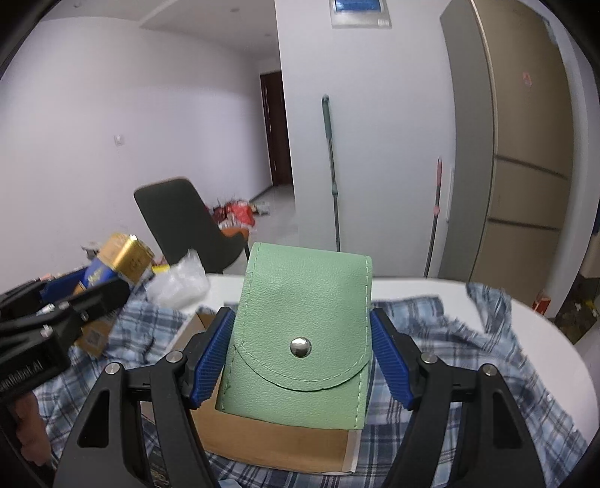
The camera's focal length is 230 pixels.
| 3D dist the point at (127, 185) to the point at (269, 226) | 1.6 m. |
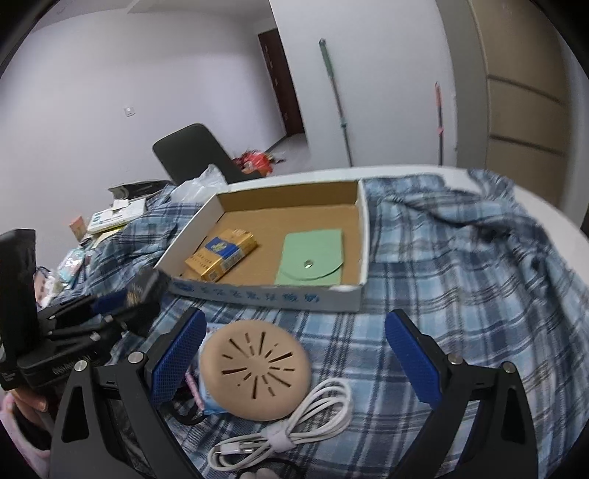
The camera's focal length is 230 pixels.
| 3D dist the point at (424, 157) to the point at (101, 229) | 1.5 m. |
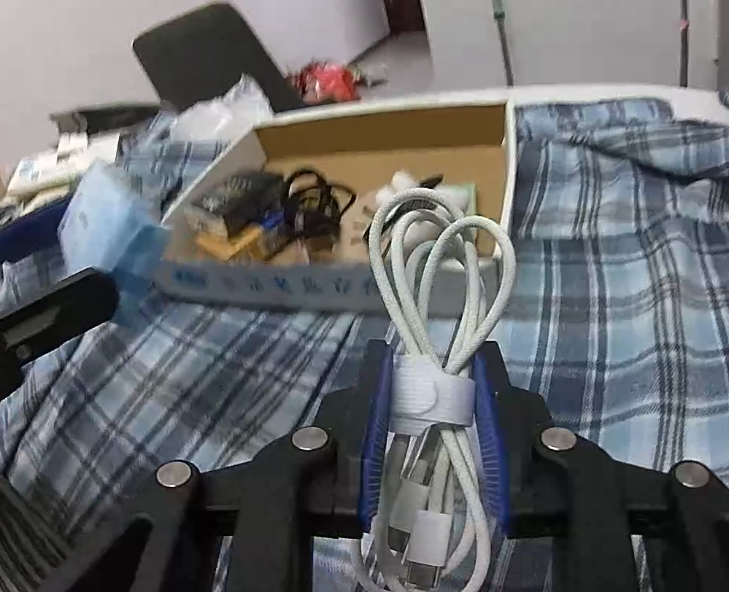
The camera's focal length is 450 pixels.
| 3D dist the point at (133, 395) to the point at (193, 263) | 0.1 m. |
